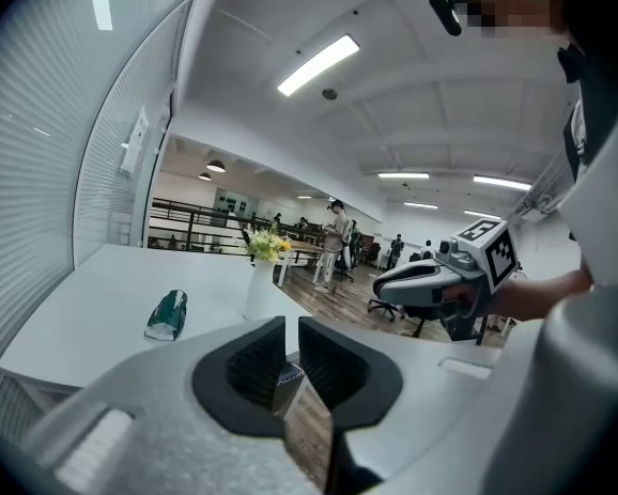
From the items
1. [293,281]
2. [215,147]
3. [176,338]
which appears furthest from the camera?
[293,281]

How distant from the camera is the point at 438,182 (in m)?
4.071

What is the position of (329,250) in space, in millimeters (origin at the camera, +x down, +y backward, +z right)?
(62, -3091, 400)

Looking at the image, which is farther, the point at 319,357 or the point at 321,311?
the point at 321,311

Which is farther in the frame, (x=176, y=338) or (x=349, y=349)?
(x=176, y=338)

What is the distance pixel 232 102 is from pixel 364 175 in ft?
13.976

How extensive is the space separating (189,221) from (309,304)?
2.558m

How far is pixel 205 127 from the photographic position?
6.619 feet

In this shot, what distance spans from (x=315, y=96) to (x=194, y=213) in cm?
326.3

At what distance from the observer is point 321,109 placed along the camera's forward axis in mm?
2759

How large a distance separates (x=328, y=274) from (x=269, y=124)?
330.7 cm

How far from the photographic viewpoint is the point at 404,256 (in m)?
5.537

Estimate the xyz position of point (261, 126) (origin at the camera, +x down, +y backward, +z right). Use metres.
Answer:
(-2.400, -2.627, -0.909)

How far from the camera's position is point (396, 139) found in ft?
10.197

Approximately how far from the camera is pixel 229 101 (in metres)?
2.090

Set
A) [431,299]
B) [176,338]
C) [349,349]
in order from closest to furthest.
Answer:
[349,349], [431,299], [176,338]

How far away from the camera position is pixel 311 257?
469.8 centimetres

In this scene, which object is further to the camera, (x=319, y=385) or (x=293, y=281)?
(x=293, y=281)

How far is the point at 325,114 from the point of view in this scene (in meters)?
2.901

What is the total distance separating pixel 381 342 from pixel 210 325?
0.554 metres

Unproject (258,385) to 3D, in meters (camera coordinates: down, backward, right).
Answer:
(0.079, -0.073, -0.027)

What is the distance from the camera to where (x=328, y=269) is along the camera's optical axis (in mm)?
3200

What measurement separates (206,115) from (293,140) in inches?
72.93
